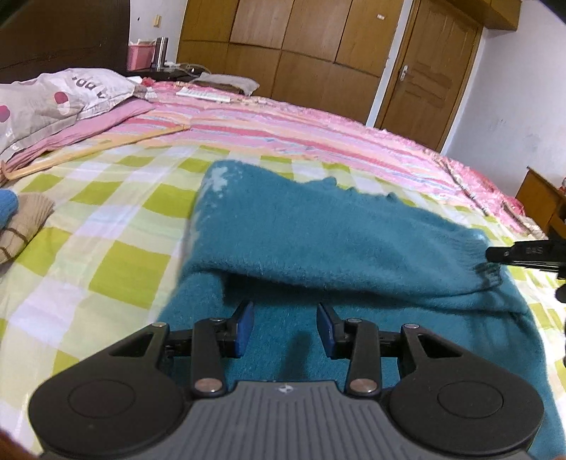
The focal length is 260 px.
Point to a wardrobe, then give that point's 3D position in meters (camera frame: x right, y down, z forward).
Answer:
(301, 53), at (0.126, -1.483, 1.642)

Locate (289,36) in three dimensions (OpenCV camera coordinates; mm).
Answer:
(39, -1601, 1549)

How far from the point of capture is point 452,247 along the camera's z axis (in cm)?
28.1

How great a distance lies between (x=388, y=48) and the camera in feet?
5.15

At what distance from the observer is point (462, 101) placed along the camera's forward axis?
2193 mm

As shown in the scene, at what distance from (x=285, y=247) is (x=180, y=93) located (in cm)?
92.3

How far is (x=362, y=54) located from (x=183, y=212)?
2.14 meters

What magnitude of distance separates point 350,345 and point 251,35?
2.21 m

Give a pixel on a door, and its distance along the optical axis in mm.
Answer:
[425,78], 2098 mm

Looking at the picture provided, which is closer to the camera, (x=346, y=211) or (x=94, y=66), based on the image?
(x=346, y=211)

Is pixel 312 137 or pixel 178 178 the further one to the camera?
pixel 312 137

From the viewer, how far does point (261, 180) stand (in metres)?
0.26

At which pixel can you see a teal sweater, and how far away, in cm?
(352,303), 19.8 cm

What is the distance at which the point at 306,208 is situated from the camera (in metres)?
0.24

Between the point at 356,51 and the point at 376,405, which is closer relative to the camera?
the point at 376,405

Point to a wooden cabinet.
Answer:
(541, 198)

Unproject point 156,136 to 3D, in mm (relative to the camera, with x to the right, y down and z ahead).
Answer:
(-269, -230, 475)

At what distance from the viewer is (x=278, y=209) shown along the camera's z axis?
0.23m

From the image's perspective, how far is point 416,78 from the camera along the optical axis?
2.11 meters

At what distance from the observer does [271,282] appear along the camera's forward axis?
0.637 feet

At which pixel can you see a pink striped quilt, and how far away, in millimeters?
[283,127], 655 millimeters

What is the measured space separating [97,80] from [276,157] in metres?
0.52

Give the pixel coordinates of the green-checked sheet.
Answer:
[117,283]
